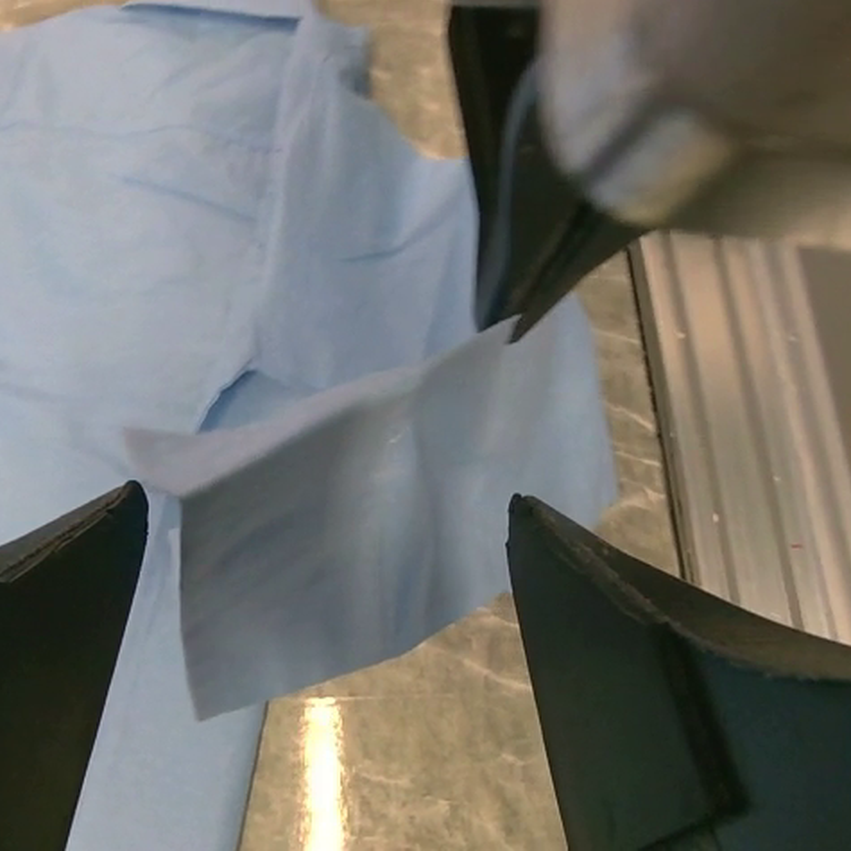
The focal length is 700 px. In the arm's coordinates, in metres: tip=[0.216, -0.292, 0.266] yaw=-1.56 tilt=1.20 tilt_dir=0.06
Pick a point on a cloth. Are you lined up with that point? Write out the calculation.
Cloth: pixel (110, 228)
Going straight down, the gripper lands at: (403, 599)
Error right in the image ≈ -0.196 m
Error up in the image ≈ 0.244 m
Image right, in the arm's axes = (cos(yaw), sin(yaw)) = (cos(-1.56), sin(-1.56)) = (0.011, -1.000)
Image up, in the arm's axes = (-sin(yaw), cos(yaw)) = (1.000, 0.011)
Move = error right × image right + error up × image up = -0.196 × (0.011, -1.000) + 0.244 × (1.000, 0.011) = (0.242, 0.199) m
New position = tip + move = (0.216, -0.292) + (0.242, 0.199) = (0.458, -0.093) m
Length of the move = √(0.242² + 0.199²) = 0.313 m
Lined up (within 0.02 m)? 0.313 ≥ 0.02, so no
